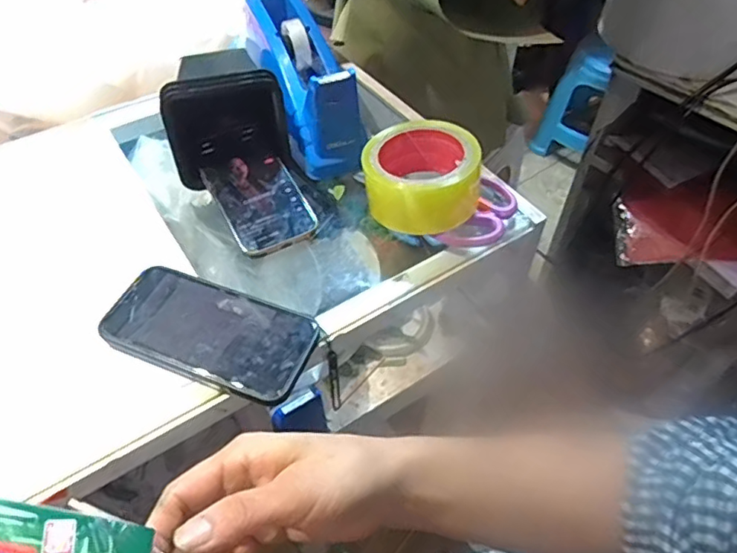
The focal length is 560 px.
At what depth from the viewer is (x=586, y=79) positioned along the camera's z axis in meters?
1.565

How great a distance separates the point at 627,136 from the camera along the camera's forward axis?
0.913 meters

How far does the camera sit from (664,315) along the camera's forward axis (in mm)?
863

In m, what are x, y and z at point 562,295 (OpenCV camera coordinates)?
(0.377, 0.036, 1.087)

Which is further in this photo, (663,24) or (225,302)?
(663,24)

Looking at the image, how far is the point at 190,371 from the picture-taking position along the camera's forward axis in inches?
16.00

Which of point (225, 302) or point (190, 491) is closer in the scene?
point (190, 491)

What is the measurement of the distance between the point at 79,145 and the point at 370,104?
0.334 metres

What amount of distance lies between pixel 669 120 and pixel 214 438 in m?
0.796

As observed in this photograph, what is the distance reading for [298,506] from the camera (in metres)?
0.264

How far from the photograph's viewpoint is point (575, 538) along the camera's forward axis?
33.4cm

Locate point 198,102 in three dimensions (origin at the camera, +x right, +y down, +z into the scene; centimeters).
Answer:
(-15.2, -15.6, 49.1)

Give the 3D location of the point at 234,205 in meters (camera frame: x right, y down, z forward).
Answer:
(-0.121, -0.064, 0.498)

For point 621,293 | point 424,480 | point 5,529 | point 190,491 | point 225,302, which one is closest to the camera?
point 5,529

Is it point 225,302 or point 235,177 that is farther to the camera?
point 235,177

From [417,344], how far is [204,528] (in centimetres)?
37.8

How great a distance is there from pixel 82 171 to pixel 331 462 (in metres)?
0.469

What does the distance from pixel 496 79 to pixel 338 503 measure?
0.708 meters

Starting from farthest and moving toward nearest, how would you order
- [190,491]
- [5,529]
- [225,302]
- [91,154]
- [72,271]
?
[91,154] → [72,271] → [225,302] → [190,491] → [5,529]

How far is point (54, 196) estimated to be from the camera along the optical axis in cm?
57.4

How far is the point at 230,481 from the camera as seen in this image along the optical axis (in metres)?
0.281

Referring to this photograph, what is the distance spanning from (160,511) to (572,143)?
168.6cm

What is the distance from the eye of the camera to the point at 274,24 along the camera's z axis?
0.563 metres
